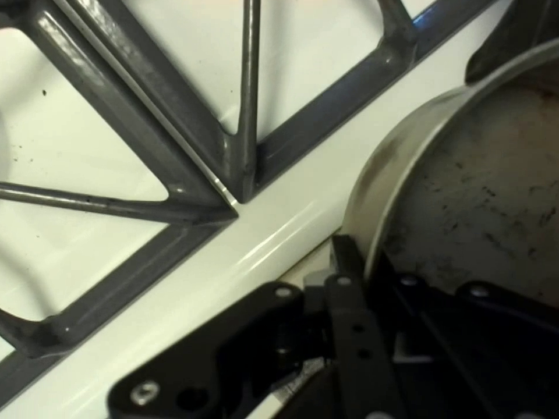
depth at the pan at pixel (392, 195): 134 mm
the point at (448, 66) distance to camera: 228 mm
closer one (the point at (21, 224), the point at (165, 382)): the point at (165, 382)
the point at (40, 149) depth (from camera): 227 mm
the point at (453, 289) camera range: 188 mm
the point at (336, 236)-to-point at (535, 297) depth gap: 25 mm
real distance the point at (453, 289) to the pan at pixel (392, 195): 79 mm
